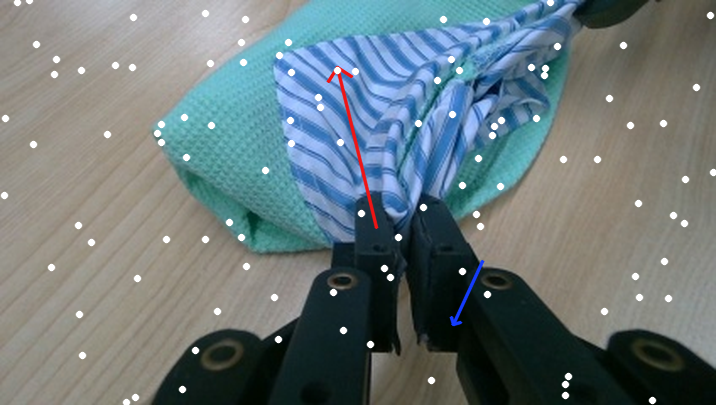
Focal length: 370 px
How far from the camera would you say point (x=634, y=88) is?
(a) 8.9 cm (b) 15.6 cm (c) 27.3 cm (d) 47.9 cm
b
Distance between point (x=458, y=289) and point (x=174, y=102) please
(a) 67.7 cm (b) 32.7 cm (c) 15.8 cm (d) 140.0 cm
c
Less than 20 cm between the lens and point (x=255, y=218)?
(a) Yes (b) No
a
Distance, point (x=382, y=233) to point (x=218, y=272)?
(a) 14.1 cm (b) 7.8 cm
b
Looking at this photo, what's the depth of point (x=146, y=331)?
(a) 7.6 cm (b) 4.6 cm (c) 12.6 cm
c
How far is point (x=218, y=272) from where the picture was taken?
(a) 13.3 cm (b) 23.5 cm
a
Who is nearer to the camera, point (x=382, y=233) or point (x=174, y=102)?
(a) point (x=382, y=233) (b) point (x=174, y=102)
a
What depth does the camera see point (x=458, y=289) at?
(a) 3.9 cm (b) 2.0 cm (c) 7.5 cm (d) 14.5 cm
c
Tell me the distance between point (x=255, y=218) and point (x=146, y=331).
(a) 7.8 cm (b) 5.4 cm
b
